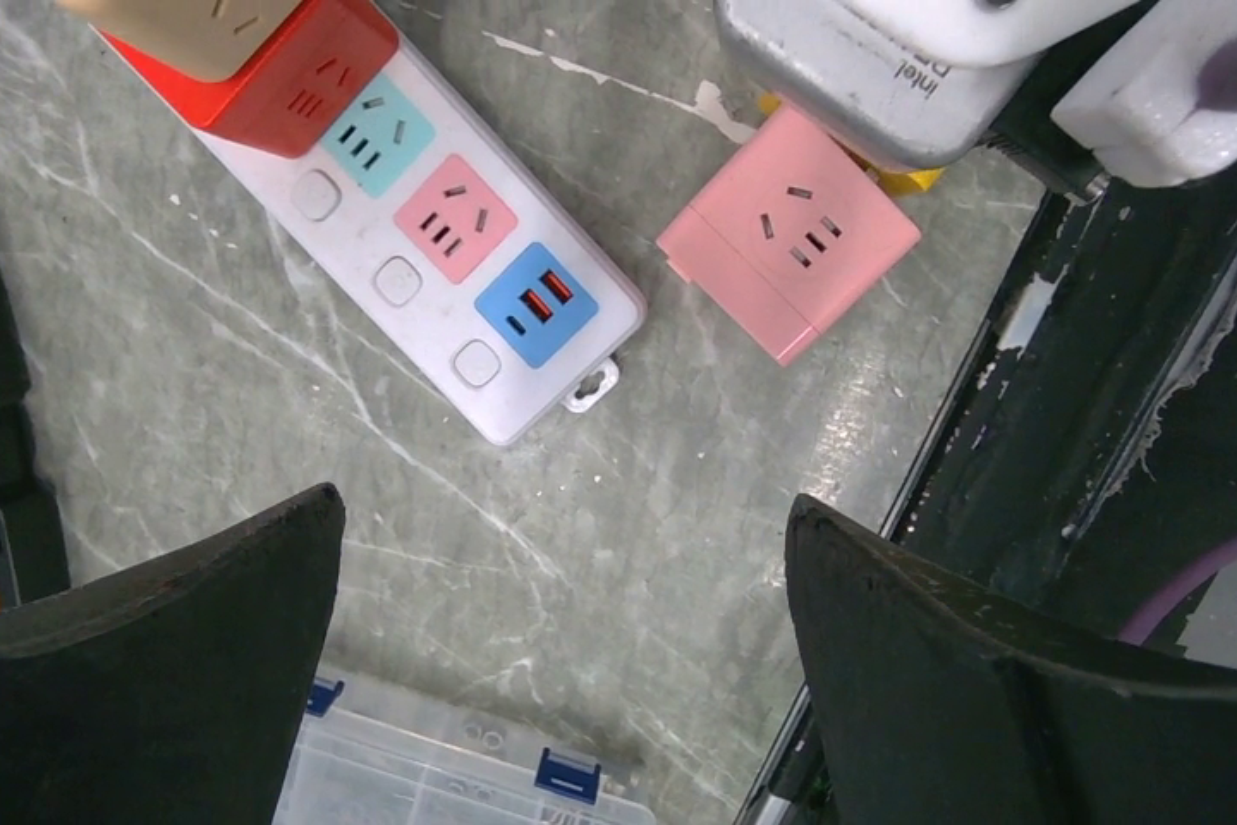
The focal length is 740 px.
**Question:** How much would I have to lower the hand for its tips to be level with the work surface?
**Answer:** About 15.9 centimeters

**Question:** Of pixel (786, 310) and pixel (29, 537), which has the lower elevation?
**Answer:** Pixel (29, 537)

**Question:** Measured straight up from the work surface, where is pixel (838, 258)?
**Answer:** About 5.9 centimeters

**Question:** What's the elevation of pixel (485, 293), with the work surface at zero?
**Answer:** About 3.1 centimeters

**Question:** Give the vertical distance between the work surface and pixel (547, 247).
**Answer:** About 3.1 centimeters

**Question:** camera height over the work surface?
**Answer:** About 30.0 centimeters

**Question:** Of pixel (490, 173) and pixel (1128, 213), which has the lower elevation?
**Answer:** Pixel (1128, 213)

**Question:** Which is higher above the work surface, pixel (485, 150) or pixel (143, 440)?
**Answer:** Pixel (485, 150)

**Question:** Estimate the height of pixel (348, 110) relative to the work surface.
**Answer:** About 3.0 centimeters

